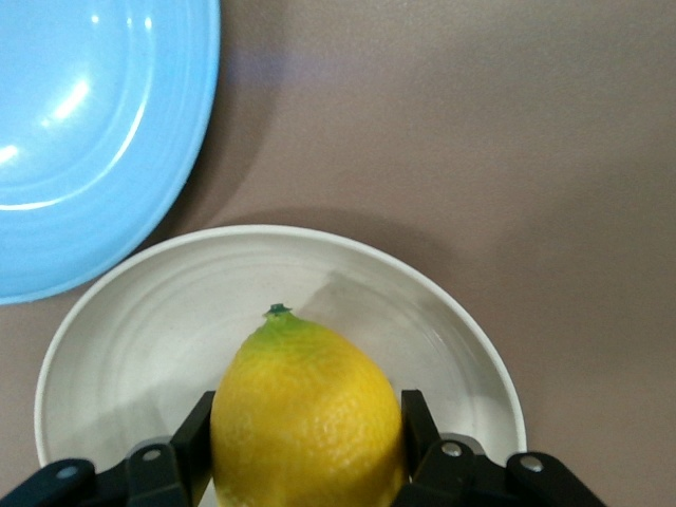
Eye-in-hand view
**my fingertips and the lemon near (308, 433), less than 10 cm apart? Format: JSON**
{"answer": true}

